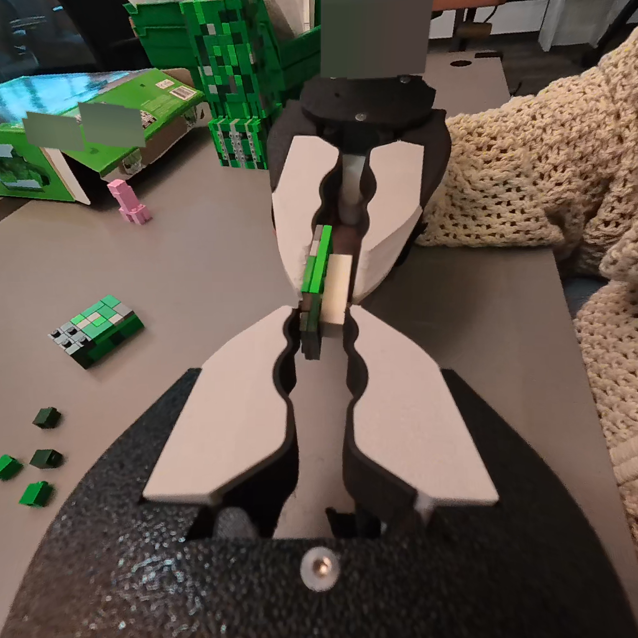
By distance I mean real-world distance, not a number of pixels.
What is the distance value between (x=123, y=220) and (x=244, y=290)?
0.192 metres

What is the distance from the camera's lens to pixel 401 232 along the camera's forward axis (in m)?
0.150

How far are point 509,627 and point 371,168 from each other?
0.555 ft

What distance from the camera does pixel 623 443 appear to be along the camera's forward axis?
15.8 centimetres

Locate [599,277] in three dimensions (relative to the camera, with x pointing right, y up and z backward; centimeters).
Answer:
(22.9, 3.3, -27.8)

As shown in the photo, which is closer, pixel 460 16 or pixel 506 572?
pixel 506 572

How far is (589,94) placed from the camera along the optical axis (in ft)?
0.825

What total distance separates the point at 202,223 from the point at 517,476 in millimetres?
343

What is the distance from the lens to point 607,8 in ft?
8.659

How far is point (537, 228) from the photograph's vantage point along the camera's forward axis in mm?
256

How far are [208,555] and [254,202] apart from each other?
13.85 inches

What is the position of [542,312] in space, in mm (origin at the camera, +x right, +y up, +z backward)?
(147, 4, -224)

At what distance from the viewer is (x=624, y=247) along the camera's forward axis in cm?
16.7

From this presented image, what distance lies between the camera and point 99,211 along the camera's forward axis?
38.0 cm

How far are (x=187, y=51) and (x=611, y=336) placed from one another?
68.1cm

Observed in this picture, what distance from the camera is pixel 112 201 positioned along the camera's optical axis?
392mm

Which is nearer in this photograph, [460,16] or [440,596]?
[440,596]

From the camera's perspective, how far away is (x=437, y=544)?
0.061 metres

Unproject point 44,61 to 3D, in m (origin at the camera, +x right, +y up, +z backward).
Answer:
(-2.082, 1.937, -2.627)

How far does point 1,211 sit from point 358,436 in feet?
1.730
